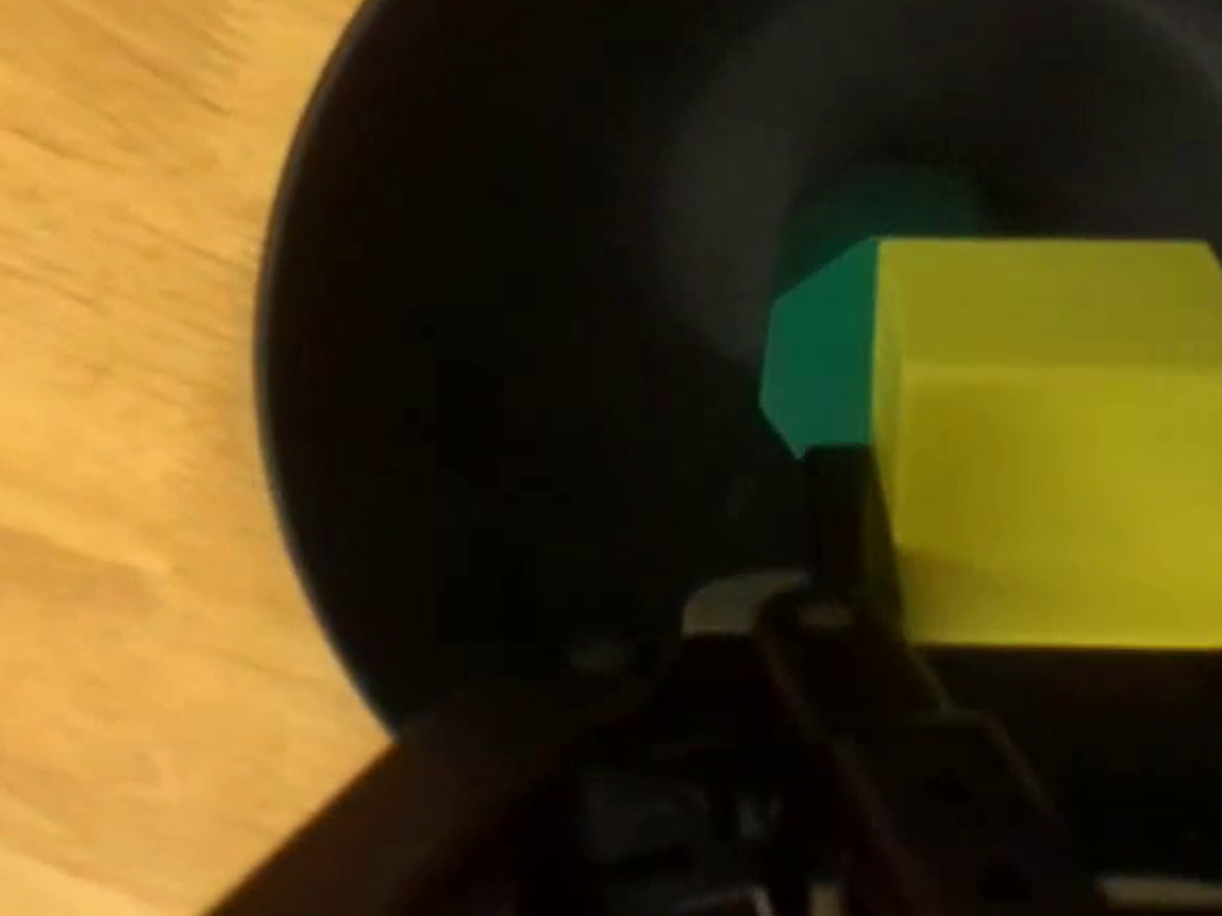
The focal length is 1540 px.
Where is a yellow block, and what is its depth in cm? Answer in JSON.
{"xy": [1078, 372], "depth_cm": 13.5}
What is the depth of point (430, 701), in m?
0.205
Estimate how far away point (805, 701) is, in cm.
11.2
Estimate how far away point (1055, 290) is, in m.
0.149
